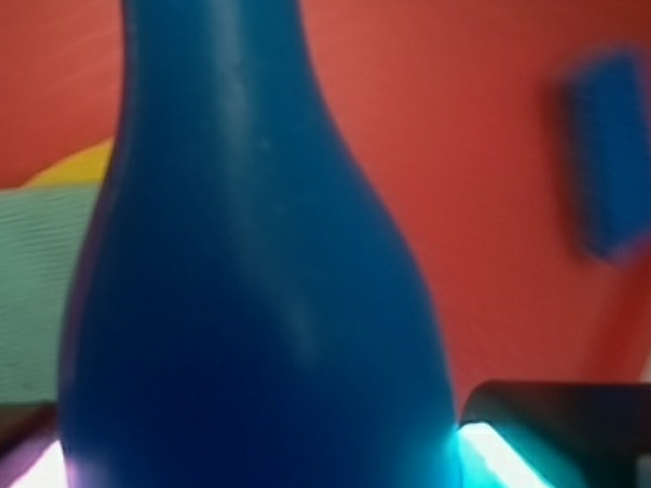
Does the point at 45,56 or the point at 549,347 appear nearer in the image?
the point at 45,56

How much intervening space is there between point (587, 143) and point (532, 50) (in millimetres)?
37

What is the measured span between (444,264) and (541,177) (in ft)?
0.152

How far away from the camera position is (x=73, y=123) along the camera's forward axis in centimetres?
16.3

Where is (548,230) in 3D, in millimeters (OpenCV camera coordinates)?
(81, -5, 213)

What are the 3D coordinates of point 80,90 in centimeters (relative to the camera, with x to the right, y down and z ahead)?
(-7.4, -4.7, 16.2)

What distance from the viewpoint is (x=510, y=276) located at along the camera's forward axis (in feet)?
0.697

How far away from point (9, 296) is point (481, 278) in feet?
0.518

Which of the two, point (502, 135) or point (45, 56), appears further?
point (502, 135)

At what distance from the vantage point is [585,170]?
204 mm

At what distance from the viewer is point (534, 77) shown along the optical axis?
0.199 meters

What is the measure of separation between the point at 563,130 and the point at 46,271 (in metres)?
0.178

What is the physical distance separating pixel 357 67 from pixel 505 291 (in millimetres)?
97

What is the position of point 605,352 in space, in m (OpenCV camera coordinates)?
(0.110, 0.042, 0.229)

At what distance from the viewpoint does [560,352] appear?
22.5cm

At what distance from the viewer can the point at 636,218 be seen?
207mm

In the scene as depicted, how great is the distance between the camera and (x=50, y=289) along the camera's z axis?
0.152 meters

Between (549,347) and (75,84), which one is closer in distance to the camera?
(75,84)

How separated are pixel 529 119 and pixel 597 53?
35 mm

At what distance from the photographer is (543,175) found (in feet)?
0.681

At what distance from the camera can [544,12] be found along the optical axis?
0.641ft
